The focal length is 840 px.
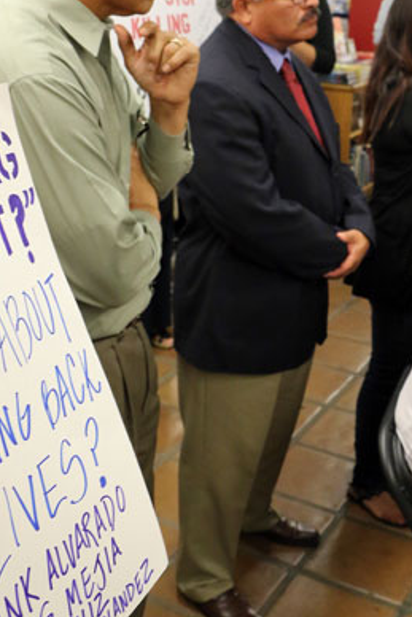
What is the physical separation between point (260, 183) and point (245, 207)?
2.7 inches

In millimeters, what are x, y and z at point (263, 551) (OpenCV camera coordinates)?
(182, 784, 2771)

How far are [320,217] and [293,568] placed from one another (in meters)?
1.14

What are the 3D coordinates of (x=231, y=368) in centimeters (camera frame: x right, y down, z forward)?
(7, 16, 229)

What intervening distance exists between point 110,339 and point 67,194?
39 cm

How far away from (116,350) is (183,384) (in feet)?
2.54

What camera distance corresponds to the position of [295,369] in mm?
2438

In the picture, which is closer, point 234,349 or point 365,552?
point 234,349

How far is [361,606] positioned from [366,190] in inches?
59.6

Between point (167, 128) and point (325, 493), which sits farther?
point (325, 493)

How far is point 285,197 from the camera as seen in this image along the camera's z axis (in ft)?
7.39

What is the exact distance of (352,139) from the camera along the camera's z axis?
19.7 ft

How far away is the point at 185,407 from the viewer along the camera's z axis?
2430mm

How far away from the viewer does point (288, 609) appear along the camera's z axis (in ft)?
8.27

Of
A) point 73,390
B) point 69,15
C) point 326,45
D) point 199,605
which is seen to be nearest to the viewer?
point 73,390

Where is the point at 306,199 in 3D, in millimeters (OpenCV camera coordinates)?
(268, -293, 2264)

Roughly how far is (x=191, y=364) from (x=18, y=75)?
119cm

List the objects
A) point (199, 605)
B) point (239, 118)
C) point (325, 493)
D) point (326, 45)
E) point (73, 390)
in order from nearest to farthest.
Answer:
1. point (73, 390)
2. point (239, 118)
3. point (199, 605)
4. point (325, 493)
5. point (326, 45)

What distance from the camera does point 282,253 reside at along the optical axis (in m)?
2.18

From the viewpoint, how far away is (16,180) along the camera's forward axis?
0.94m

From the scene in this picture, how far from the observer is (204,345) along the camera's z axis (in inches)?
90.6

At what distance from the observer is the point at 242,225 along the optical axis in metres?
2.13

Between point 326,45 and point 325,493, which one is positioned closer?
point 325,493
